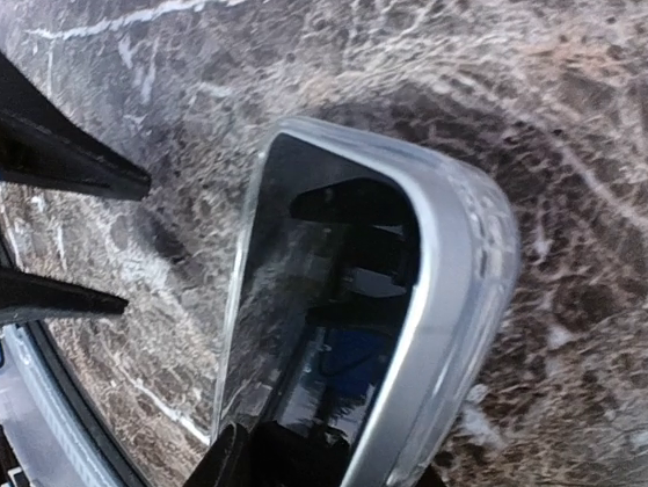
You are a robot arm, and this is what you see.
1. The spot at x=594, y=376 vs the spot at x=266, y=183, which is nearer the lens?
The spot at x=594, y=376.
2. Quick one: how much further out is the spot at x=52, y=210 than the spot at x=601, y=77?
Roughly 14.2 cm.
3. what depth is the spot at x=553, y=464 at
Roughly 7.8 cm.
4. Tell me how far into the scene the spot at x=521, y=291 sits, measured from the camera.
Roughly 8.0 cm.
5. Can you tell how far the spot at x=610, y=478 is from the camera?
Roughly 7.0 cm.
